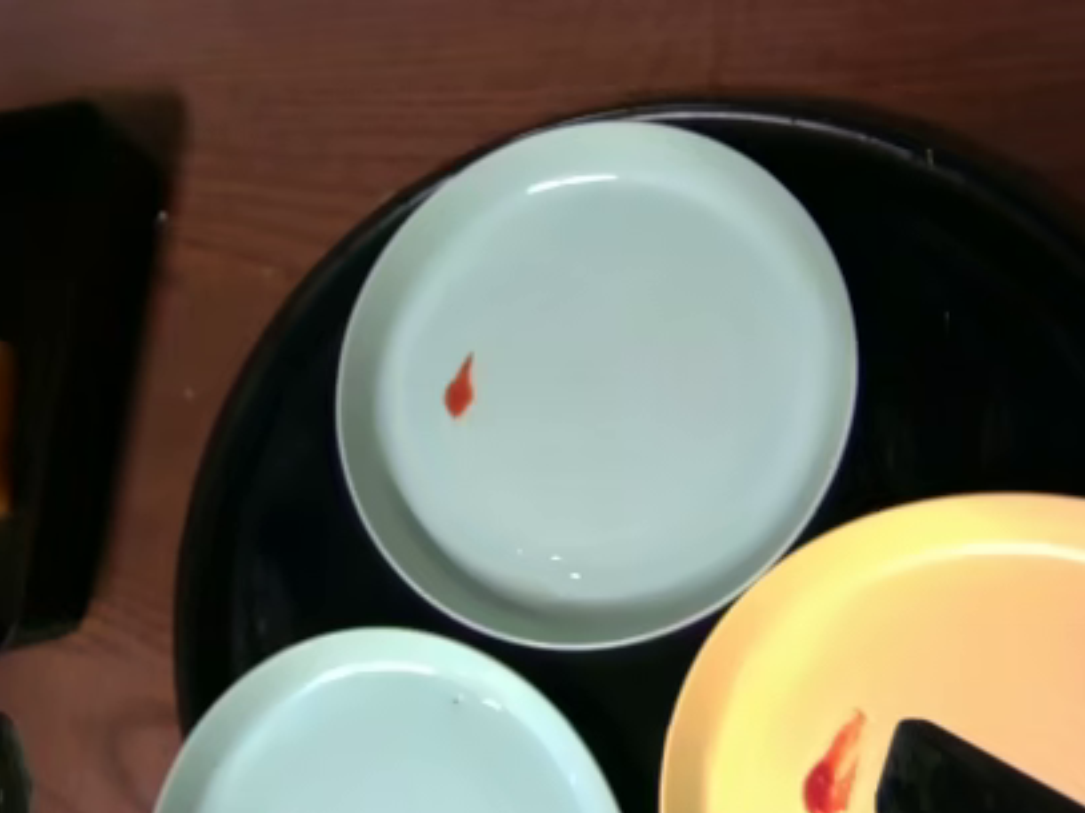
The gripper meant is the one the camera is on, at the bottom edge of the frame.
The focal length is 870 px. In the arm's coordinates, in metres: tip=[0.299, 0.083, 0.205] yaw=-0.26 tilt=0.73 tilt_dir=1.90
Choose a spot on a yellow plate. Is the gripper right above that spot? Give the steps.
Yellow plate: at (985, 667)
Spot straight below the gripper: (723, 684)
Gap right in the image ≈ 0.070 m
Gap up in the image ≈ 0.006 m
Image right, in the arm's axes = (cos(yaw), sin(yaw)) = (cos(-0.26), sin(-0.26)) = (0.966, -0.257)
Image up, in the arm's axes = (-sin(yaw), cos(yaw)) = (0.257, 0.966)
Move = gap right × image right + gap up × image up = 0.070 × (0.966, -0.257) + 0.006 × (0.257, 0.966) = (0.069, -0.012) m
New position = tip + move = (0.299, 0.083) + (0.069, -0.012) = (0.368, 0.071) m
Length of the move = √(0.069² + (-0.012)²) = 0.070 m
Lined up (within 0.02 m)? 0.070 ≥ 0.02, so no
